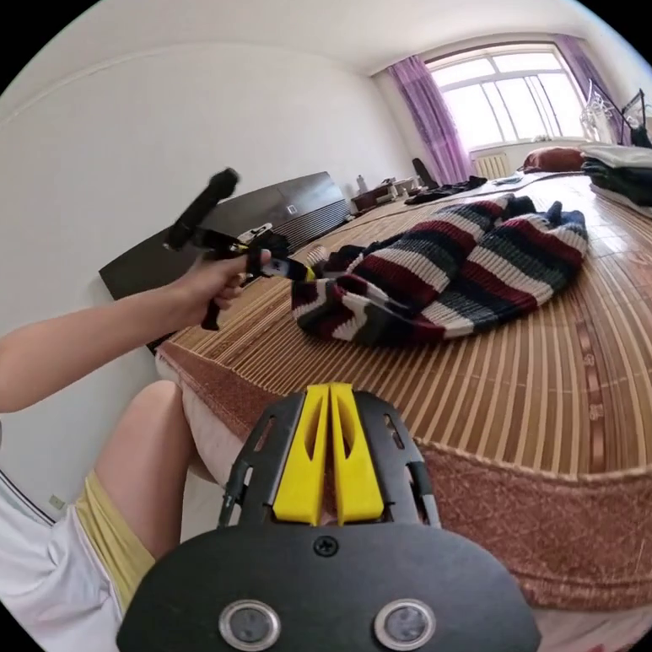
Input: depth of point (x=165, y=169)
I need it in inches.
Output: 52.7 in, roughly.
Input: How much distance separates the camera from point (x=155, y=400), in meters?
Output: 0.390 m from the camera.
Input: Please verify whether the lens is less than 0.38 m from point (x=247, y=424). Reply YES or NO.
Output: YES.
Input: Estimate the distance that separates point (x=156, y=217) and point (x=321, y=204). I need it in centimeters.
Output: Around 156.6 cm, point to point.
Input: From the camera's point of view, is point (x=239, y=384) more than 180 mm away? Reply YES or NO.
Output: YES.
